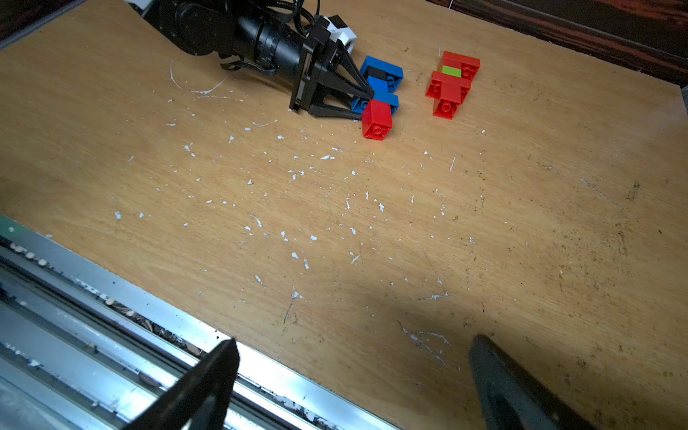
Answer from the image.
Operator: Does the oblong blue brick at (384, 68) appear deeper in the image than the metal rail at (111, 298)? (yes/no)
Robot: Yes
